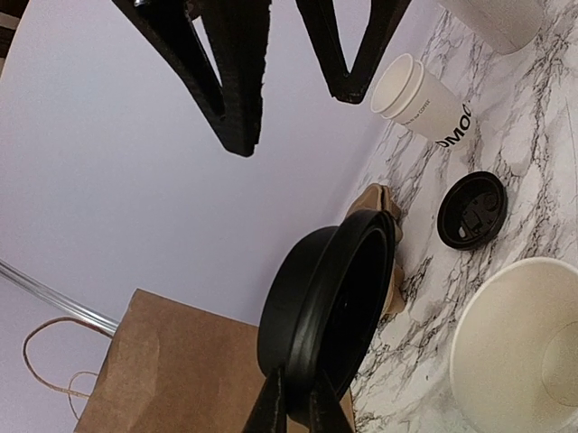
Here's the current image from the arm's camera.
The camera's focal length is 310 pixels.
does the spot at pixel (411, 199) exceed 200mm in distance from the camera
yes
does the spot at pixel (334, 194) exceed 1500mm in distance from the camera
no
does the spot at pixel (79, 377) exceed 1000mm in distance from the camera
no
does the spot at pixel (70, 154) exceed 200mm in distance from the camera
yes
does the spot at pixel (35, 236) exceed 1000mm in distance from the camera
no
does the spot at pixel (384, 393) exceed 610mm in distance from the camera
no
